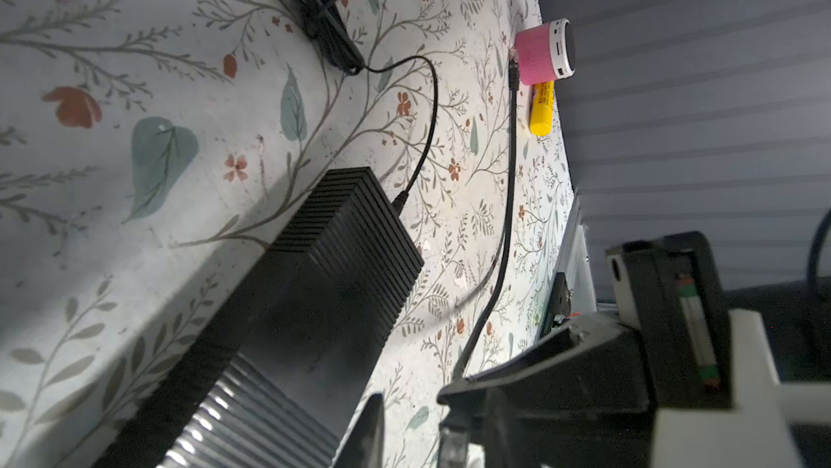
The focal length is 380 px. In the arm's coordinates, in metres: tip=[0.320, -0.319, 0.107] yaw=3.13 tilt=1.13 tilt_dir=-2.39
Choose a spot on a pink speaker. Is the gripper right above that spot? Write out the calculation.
Pink speaker: pixel (544, 45)
Spot straight below the gripper: (430, 415)
Gap right in the image ≈ 0.309 m
Gap up in the image ≈ 0.277 m
Image right, in the arm's axes = (cos(yaw), sin(yaw)) = (cos(3.13), sin(3.13)) = (-1.000, 0.012)
Image up, in the arm's axes = (-sin(yaw), cos(yaw)) = (-0.012, -1.000)
Move = gap right · image right + gap up · image up = 0.309 · (-1.000, 0.012) + 0.277 · (-0.012, -1.000) = (-0.312, -0.273) m
Target = tip + move = (0.320, -0.319) + (-0.312, -0.273) = (0.008, -0.592) m
Length of the move = √((-0.312)² + (-0.273)²) = 0.415 m
Lined up (within 0.02 m)? 0.415 ≥ 0.02, so no
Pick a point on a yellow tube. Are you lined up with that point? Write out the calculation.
Yellow tube: pixel (541, 125)
Spot straight below the gripper: (430, 415)
Gap right in the image ≈ 0.360 m
Gap up in the image ≈ 0.209 m
Image right, in the arm's axes = (cos(yaw), sin(yaw)) = (cos(3.13), sin(3.13)) = (-1.000, 0.012)
Image up, in the arm's axes = (-sin(yaw), cos(yaw)) = (-0.012, -1.000)
Move = gap right · image right + gap up · image up = 0.360 · (-1.000, 0.012) + 0.209 · (-0.012, -1.000) = (-0.363, -0.205) m
Target = tip + move = (0.320, -0.319) + (-0.363, -0.205) = (-0.043, -0.524) m
Length of the move = √((-0.363)² + (-0.205)²) = 0.417 m
Lined up (within 0.02 m)? 0.417 ≥ 0.02, so no
